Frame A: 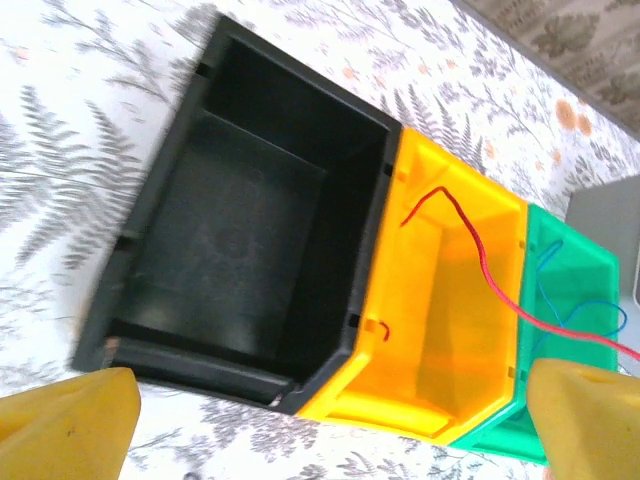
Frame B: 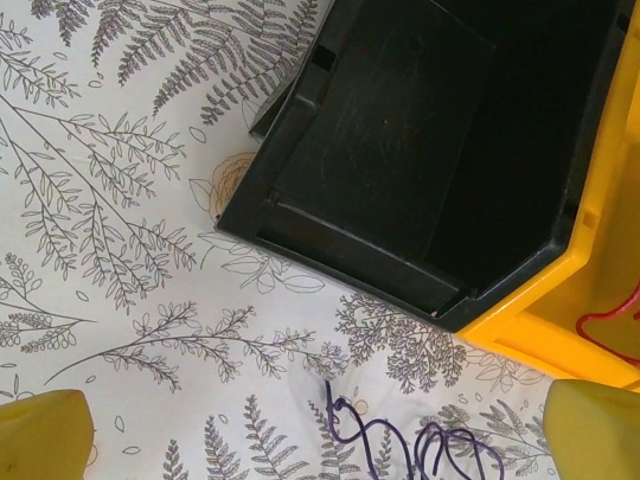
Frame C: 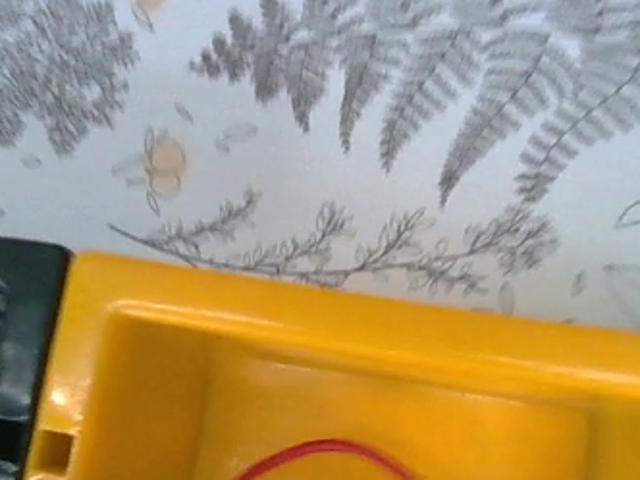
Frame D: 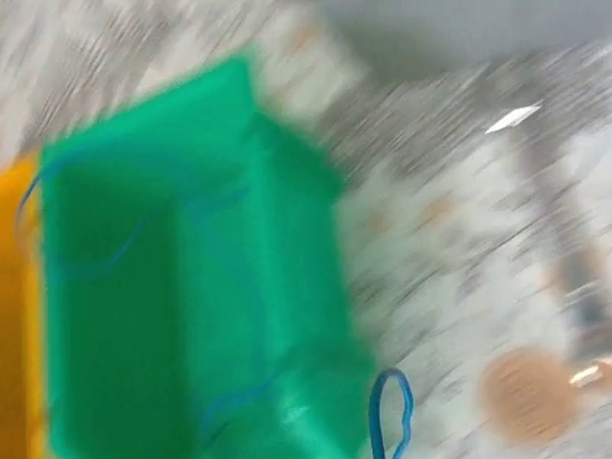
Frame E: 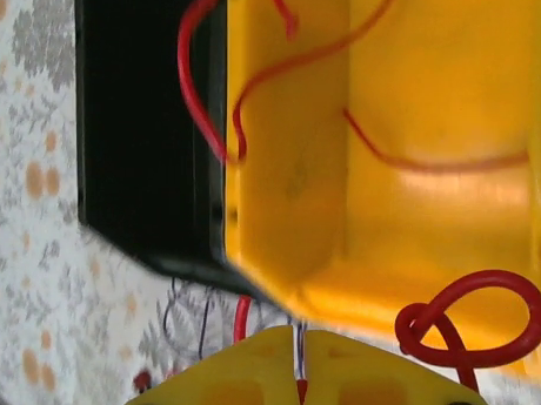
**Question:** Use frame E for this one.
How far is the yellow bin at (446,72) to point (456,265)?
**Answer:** Approximately 3.4 in.

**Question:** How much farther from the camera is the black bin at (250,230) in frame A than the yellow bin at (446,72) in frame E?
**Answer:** 2.4 in.

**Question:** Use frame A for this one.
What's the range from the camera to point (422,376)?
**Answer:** Approximately 11.8 in.

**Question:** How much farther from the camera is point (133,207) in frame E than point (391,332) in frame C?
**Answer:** 6.3 in.

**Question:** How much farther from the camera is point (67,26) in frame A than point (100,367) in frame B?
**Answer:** 1.8 in.

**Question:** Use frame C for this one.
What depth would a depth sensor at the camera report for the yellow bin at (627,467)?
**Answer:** Approximately 6.2 in.

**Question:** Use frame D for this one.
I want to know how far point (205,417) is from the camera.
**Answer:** Approximately 11.5 in.

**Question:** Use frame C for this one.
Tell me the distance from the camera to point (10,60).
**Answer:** Approximately 9.0 in.

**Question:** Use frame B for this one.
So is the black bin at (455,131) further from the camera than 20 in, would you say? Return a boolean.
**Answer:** False

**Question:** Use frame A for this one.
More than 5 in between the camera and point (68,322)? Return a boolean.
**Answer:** True

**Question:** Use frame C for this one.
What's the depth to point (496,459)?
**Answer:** Approximately 7.4 in.

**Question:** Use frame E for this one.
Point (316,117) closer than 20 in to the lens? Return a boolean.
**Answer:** True

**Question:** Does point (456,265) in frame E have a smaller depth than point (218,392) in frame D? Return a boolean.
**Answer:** True

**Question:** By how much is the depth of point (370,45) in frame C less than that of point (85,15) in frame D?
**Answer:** 8.0 in.

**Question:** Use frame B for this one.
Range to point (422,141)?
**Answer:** Approximately 9.8 in.

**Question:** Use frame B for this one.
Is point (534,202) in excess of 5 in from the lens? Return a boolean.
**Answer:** True

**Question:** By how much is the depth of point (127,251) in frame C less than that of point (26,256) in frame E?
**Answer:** 11.6 in.

